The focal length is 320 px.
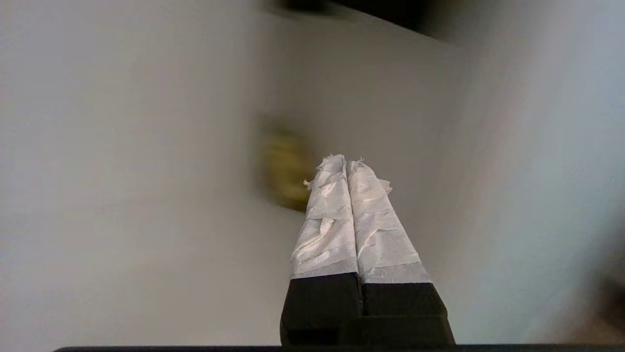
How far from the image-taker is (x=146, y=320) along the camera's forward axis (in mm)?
431

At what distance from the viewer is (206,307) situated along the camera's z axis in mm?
448

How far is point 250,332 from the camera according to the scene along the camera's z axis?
0.455 meters

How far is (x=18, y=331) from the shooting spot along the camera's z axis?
0.411 m

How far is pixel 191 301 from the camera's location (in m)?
0.448

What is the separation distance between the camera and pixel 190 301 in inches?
17.64

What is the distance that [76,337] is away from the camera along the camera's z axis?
0.422 m

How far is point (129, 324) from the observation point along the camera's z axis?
1.403ft
